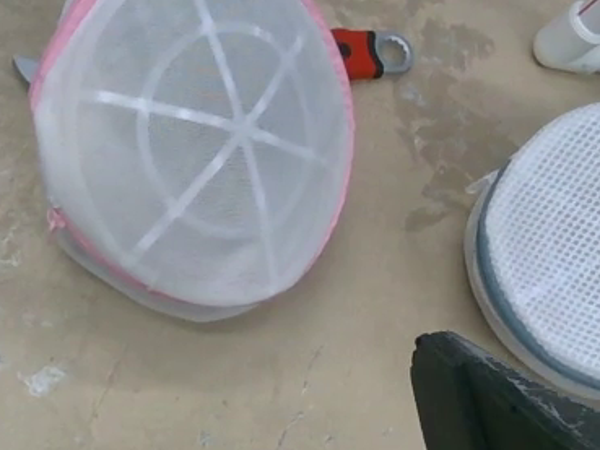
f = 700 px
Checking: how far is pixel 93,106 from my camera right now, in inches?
10.5 in
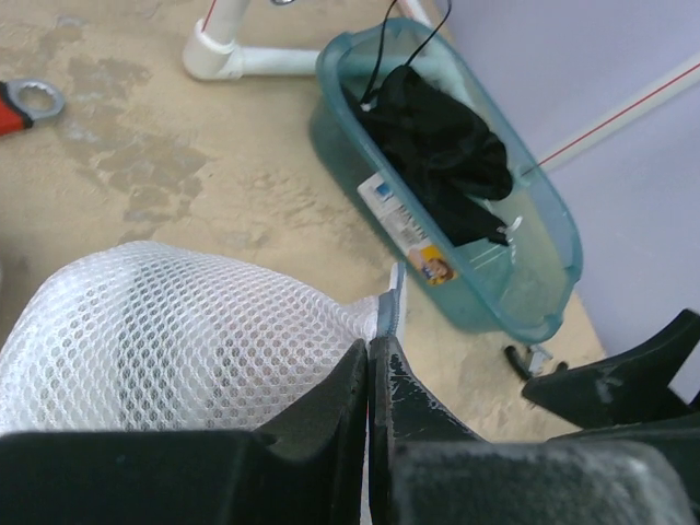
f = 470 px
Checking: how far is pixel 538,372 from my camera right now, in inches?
21.7 in
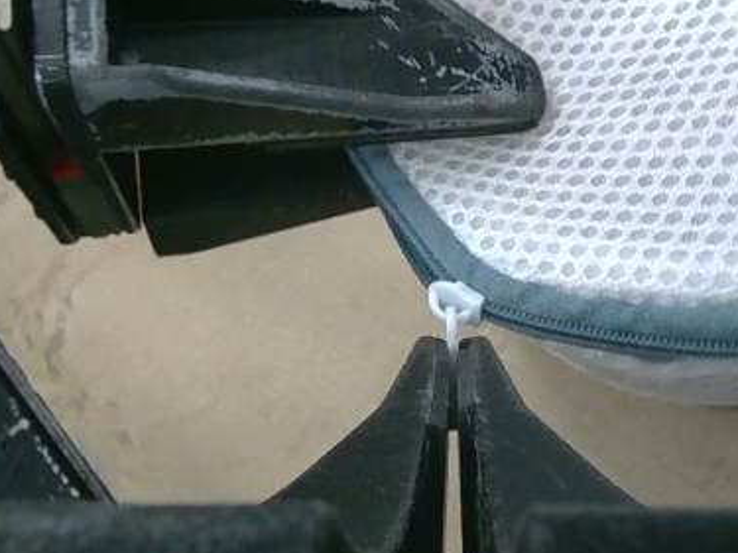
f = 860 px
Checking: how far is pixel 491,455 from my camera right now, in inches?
3.6 in
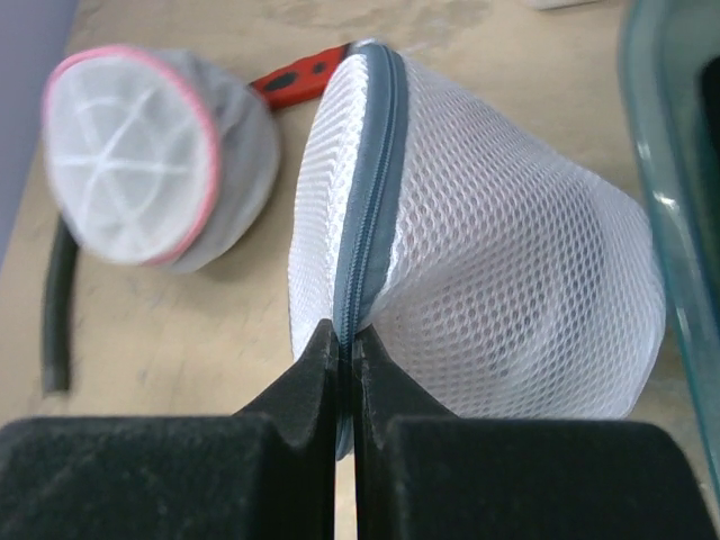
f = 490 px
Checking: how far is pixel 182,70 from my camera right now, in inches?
13.9 in
